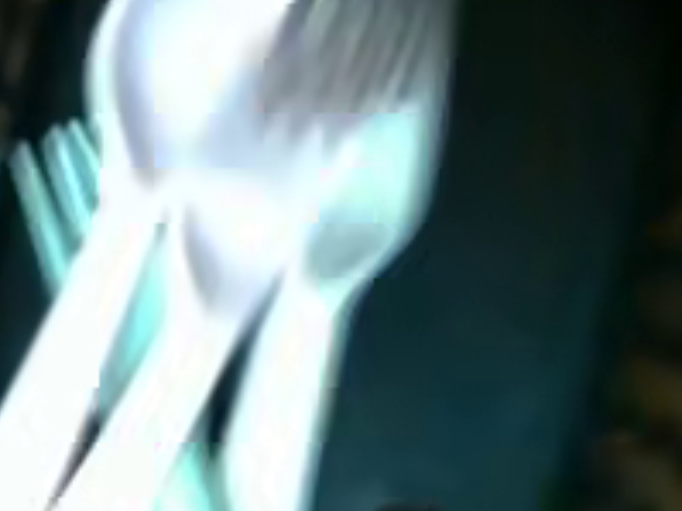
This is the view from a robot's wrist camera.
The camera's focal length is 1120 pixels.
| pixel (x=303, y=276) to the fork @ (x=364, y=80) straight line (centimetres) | 3 |
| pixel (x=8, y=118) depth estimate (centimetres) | 18 |
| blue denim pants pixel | not in view |
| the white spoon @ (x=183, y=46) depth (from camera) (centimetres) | 19 |
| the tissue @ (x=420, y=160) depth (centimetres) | not found |
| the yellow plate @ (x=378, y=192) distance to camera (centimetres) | yellow plate not visible |
